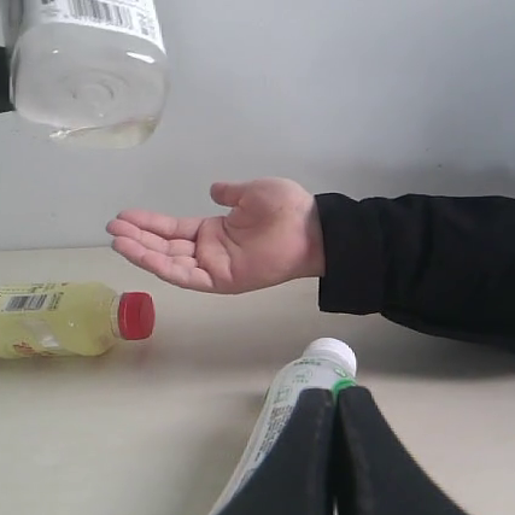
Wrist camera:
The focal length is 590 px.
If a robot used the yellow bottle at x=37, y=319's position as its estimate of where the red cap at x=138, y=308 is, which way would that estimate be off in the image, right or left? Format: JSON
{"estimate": "left"}
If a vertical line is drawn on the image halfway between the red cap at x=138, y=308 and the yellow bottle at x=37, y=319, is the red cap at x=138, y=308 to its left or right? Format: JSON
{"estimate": "right"}
